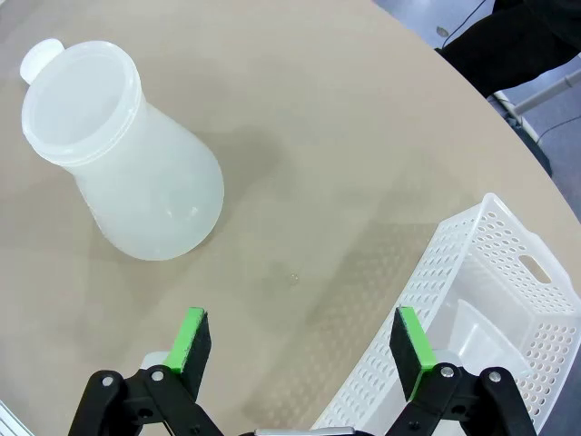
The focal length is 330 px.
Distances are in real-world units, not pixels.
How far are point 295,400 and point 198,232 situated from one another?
160 millimetres

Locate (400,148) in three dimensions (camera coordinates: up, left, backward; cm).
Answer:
(7.0, -10.4, -29.7)

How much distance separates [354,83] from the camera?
0.298 m

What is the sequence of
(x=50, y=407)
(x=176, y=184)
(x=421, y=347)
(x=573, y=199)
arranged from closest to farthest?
(x=421, y=347), (x=176, y=184), (x=50, y=407), (x=573, y=199)

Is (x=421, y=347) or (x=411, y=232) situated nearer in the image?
(x=421, y=347)

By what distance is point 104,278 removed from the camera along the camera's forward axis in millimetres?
234

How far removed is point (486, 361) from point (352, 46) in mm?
361

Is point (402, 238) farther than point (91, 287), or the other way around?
point (402, 238)

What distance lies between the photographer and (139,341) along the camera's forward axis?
0.764 feet

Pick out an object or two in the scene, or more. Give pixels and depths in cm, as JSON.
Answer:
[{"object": "empty translucent conical flask", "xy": [127, 164], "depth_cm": 11.5}]

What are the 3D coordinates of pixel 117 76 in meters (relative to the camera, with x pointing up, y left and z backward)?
(0.049, 0.059, -0.093)

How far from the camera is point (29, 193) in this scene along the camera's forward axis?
22.8cm

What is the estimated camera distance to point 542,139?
156.3 cm

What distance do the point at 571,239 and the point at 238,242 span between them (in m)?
0.437

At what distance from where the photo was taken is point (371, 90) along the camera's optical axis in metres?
0.300

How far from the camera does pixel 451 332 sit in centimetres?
28.1

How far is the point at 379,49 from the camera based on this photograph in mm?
310

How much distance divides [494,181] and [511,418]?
0.313 m
